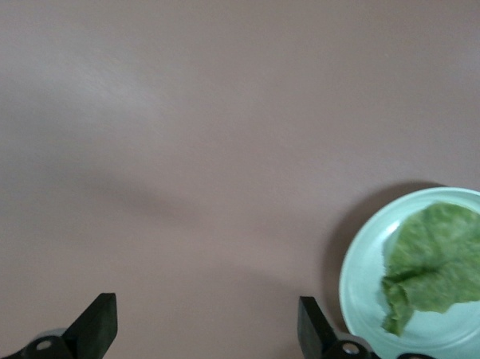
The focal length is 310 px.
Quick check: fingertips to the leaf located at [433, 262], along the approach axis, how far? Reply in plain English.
0.143 m in the pointing direction.
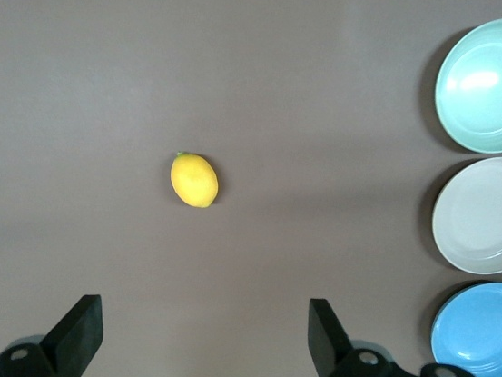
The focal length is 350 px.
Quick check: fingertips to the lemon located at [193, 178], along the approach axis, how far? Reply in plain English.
0.361 m in the pointing direction.
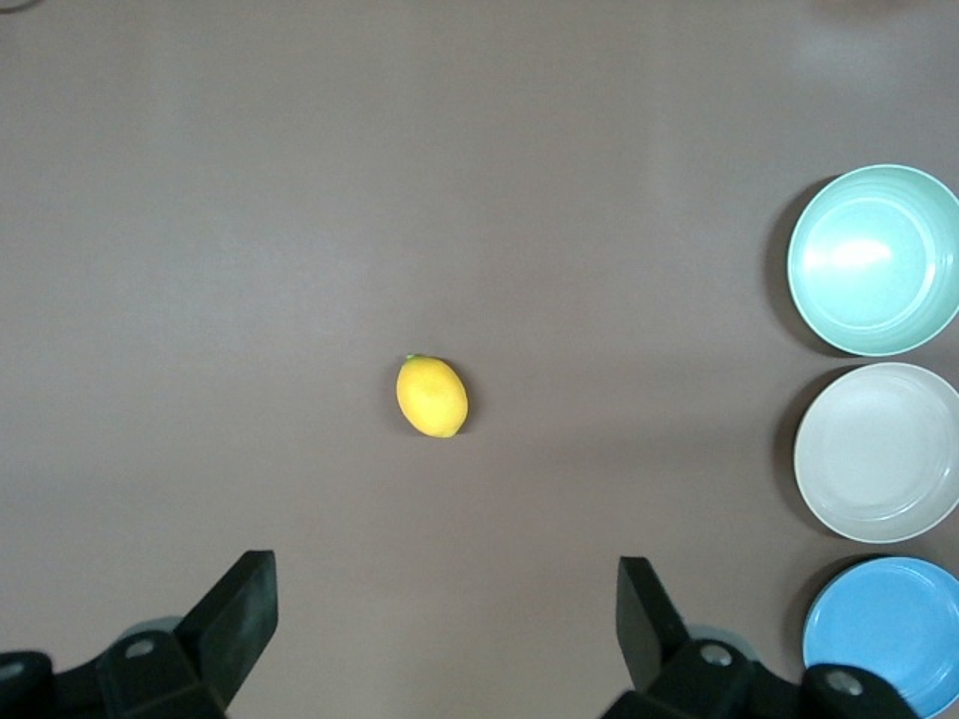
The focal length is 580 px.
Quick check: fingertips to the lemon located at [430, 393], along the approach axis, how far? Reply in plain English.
0.405 m in the pointing direction.
